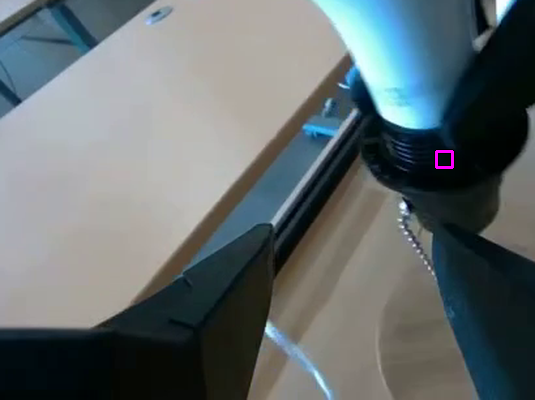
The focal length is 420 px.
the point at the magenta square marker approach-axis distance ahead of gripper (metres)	0.027
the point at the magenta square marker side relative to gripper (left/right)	right
